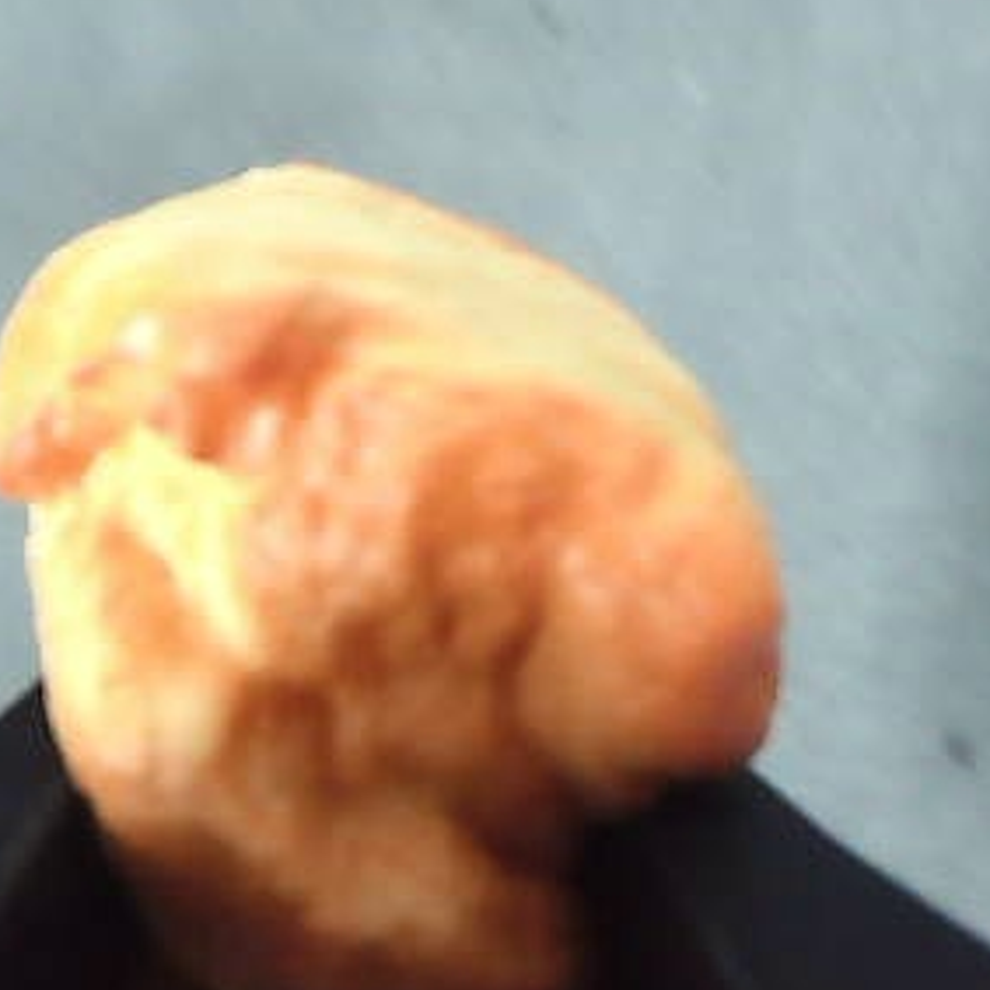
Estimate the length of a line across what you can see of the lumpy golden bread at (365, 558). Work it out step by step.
Physical span ≈ 4.6 cm
Edge pixels: (152, 905), (549, 262)
Apparent span = √((549 - 152)² + (905 - 262)²) = 756 px
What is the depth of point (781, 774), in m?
0.279
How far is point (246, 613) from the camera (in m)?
0.079
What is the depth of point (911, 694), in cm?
27.4
